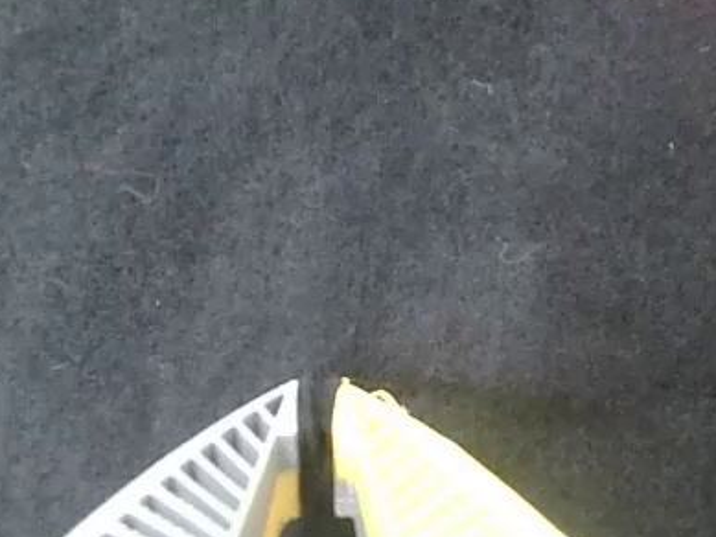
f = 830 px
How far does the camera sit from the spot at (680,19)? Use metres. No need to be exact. 0.16 m
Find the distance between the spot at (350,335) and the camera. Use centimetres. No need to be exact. 15 cm
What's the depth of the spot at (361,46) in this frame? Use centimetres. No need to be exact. 16 cm
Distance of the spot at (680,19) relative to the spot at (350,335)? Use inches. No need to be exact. 3 in
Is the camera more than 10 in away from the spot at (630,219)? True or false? false
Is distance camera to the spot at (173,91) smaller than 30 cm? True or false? true
